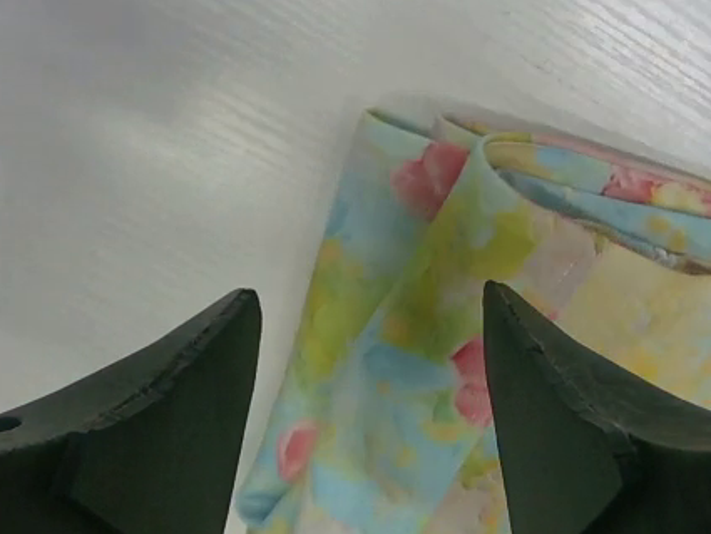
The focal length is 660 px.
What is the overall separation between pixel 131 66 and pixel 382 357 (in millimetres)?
118

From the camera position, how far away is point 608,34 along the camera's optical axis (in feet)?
0.607

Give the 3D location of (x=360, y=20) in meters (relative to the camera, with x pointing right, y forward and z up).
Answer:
(0.001, 0.191, 0.073)

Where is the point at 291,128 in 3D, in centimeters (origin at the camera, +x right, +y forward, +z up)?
(-2.0, 20.6, 4.4)

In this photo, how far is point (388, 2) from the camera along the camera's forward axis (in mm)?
188

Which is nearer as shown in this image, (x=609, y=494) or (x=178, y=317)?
(x=609, y=494)

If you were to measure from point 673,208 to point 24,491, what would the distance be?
7.70 inches

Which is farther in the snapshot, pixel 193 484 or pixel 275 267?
pixel 275 267

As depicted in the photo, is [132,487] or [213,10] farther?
[213,10]

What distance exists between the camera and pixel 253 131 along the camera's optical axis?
0.208m

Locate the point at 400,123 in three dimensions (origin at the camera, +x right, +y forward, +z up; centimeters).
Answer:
(1.4, 20.3, 4.5)

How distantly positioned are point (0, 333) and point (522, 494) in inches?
8.29

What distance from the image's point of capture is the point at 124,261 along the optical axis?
0.761ft

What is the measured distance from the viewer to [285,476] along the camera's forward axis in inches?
9.35

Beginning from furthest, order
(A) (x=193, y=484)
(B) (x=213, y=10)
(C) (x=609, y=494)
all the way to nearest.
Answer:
(B) (x=213, y=10) > (A) (x=193, y=484) > (C) (x=609, y=494)

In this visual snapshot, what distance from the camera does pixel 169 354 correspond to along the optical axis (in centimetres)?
10.6

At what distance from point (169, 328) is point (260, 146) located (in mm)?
77

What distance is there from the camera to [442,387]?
19.7 cm

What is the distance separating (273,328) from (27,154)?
0.099 meters

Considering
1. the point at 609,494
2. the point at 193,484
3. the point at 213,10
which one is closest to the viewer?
the point at 609,494

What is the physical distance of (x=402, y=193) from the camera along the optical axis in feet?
0.663

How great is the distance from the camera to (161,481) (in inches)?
3.64

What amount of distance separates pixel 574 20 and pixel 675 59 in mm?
32
